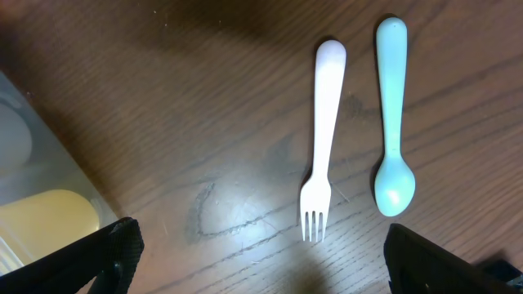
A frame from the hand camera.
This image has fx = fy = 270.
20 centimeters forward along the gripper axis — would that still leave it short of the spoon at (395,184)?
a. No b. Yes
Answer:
a
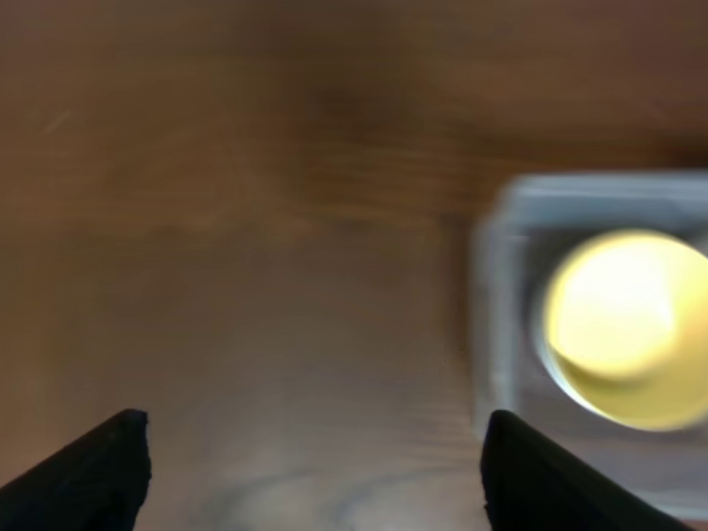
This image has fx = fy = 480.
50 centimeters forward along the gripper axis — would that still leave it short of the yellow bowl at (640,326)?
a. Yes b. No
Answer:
b
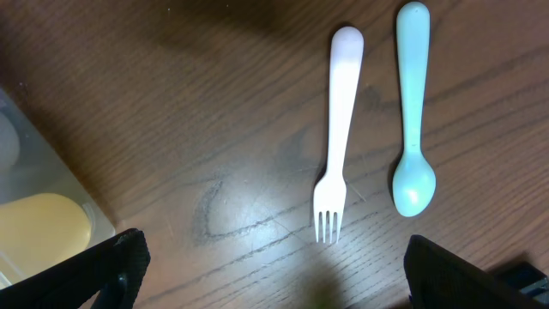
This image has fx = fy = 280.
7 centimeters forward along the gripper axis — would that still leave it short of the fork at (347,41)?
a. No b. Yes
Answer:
b
